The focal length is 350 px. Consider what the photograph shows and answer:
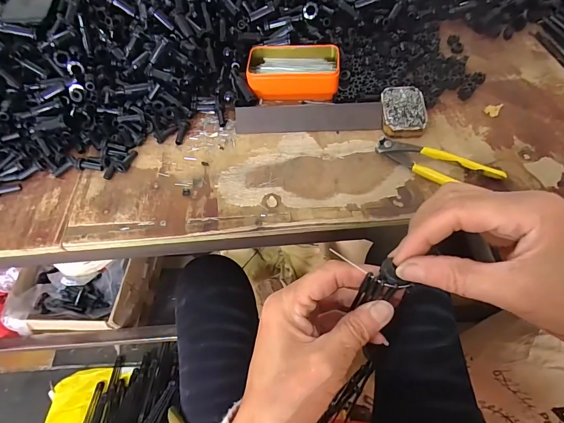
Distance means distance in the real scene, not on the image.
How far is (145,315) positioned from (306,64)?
0.898 meters

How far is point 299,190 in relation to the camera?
18.95 inches

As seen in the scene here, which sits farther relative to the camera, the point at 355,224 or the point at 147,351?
the point at 147,351

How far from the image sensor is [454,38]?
0.594 meters

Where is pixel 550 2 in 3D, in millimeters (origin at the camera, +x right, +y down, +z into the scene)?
(462, -359, 606)

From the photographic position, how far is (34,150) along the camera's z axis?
518 millimetres

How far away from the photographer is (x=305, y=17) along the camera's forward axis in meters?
0.577

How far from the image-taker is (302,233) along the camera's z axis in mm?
460

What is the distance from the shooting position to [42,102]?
0.531m

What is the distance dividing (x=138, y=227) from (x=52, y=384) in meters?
0.898

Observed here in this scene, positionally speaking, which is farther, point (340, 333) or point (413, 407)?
point (413, 407)

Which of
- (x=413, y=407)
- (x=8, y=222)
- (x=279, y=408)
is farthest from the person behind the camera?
(x=8, y=222)

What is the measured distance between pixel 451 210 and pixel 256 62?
47.2cm

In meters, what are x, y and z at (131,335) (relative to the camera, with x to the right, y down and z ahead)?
(-0.417, 0.345, 0.979)

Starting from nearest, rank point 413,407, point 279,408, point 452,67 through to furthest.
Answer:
point 279,408, point 413,407, point 452,67

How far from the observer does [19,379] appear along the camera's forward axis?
1.048 m

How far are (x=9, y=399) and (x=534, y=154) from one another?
140.1 cm

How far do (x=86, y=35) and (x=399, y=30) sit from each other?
1.687 ft

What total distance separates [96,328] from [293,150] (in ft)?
2.575

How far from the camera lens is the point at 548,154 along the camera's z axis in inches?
18.72

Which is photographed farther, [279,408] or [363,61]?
[363,61]

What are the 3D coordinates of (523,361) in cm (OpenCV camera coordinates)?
(45.0, 27.9, 65.8)

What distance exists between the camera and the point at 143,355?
1.050 metres
